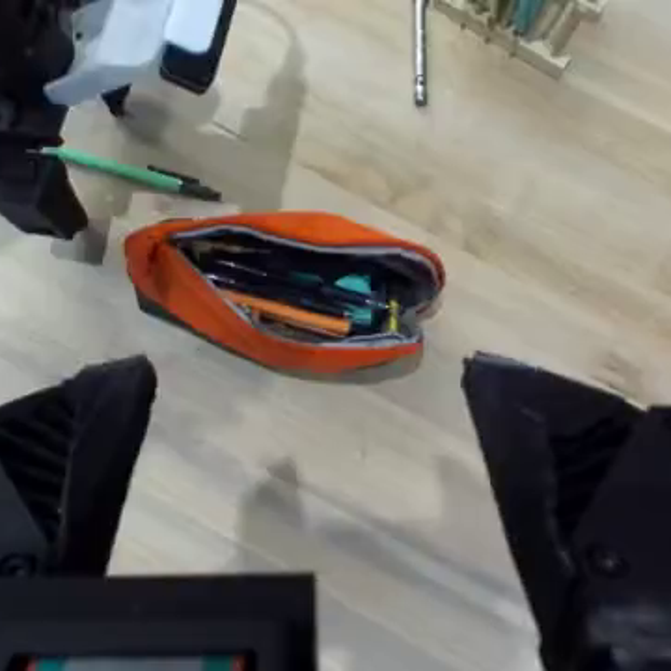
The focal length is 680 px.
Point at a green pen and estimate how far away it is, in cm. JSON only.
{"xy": [170, 183], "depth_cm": 54.5}
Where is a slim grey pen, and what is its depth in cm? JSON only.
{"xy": [418, 84], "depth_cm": 57.4}
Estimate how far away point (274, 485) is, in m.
0.505
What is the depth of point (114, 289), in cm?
53.4
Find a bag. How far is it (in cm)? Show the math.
Position in the image: (306, 289)
Edge pixels: (136, 292), (440, 292)
Size in pixels = 440 − 136 = 304 px
True size ≈ 22.1 cm
Depth = focal length × true size ÷ size in pixels = 680 × 22.1 ÷ 304 = 49.4 cm
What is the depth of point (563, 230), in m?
0.556
